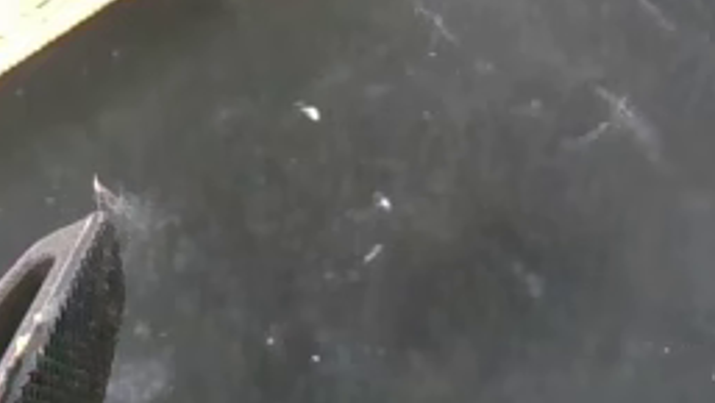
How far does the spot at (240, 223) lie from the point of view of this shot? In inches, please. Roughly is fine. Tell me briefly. Close to 10 in.
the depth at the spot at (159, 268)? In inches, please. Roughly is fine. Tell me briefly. Roughly 10 in from the viewpoint.
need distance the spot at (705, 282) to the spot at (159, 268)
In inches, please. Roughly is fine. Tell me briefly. Looks like 6 in.
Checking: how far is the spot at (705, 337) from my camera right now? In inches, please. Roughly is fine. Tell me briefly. Roughly 10 in.
